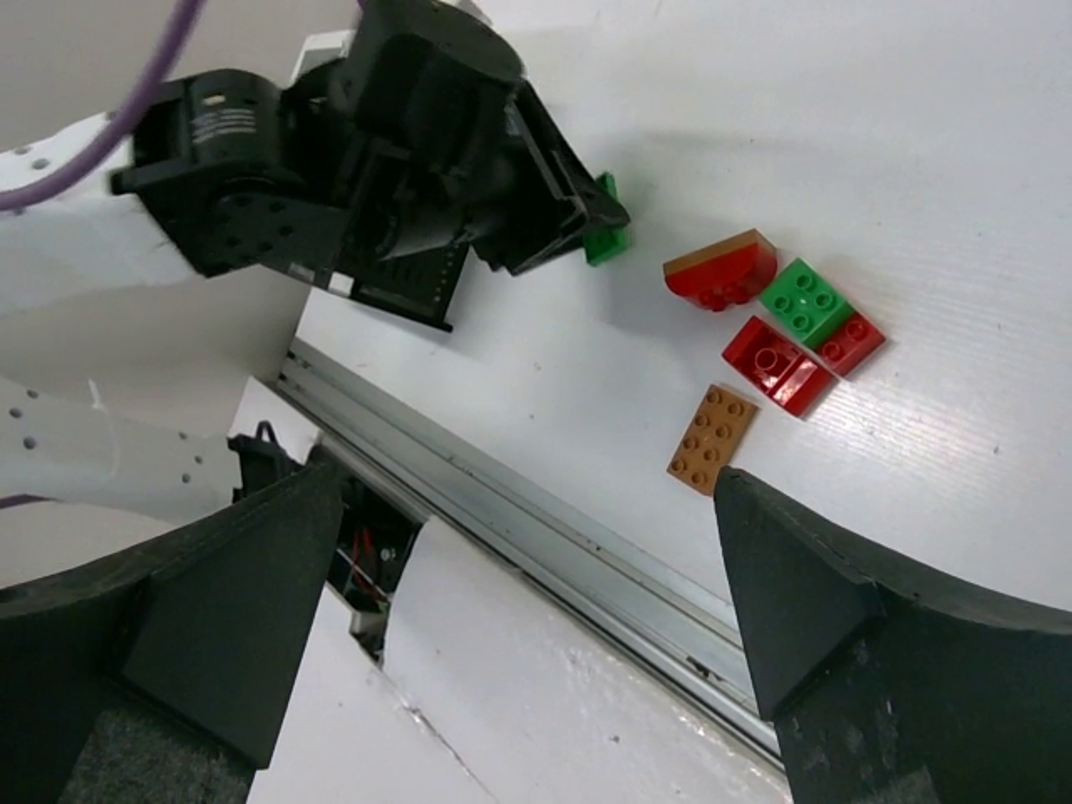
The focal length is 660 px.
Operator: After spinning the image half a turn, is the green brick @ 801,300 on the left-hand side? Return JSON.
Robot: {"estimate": "yes"}
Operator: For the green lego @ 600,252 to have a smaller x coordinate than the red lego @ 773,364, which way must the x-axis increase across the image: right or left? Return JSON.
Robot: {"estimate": "right"}
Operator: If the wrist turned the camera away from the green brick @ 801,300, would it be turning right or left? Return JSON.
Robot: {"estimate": "left"}
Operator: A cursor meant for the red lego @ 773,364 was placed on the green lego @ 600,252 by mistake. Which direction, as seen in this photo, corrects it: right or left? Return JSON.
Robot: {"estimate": "right"}
